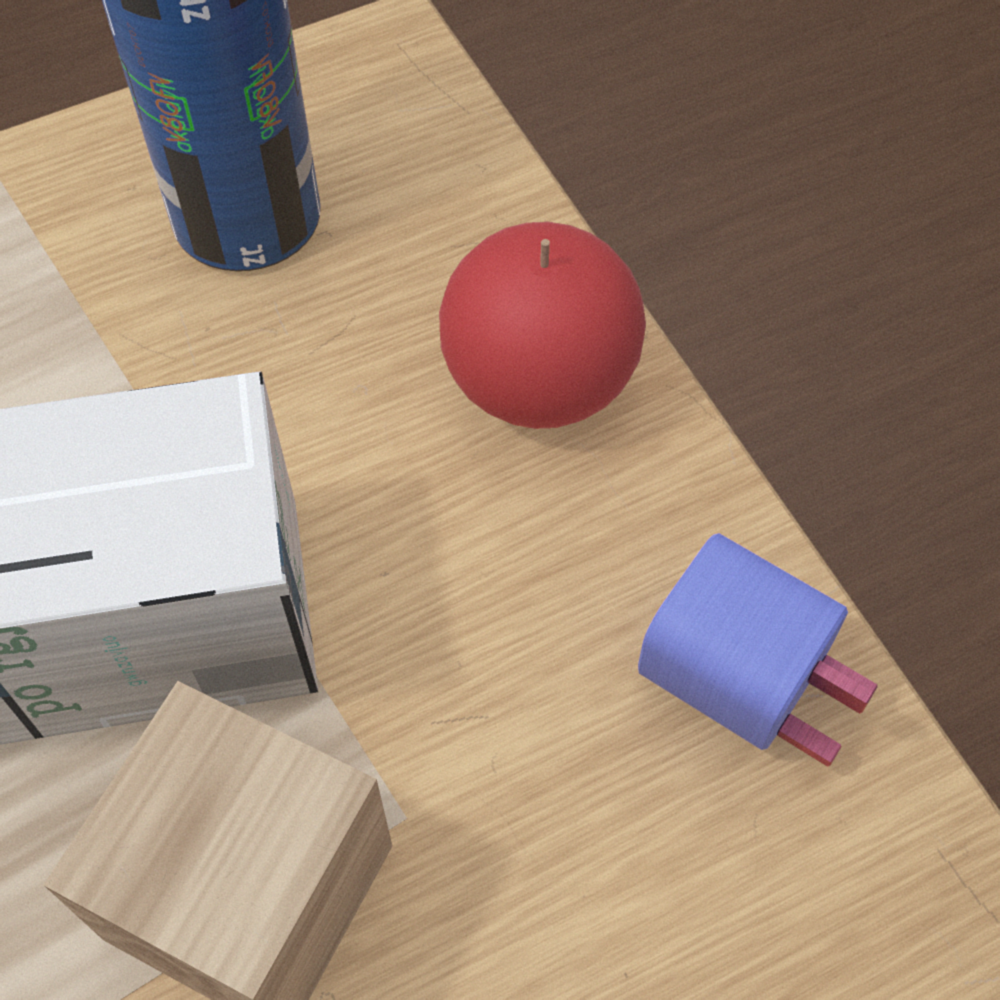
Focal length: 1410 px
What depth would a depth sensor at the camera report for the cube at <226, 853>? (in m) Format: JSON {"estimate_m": 0.333}
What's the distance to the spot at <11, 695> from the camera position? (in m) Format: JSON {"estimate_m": 0.379}
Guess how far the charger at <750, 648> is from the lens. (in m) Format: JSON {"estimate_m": 0.380}
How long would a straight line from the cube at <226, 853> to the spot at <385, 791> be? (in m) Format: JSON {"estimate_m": 0.074}
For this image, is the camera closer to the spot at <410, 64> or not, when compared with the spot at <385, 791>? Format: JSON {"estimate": false}
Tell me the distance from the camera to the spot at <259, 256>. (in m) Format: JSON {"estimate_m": 0.483}
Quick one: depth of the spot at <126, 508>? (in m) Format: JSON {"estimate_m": 0.361}
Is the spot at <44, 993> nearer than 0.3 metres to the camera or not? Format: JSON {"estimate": false}
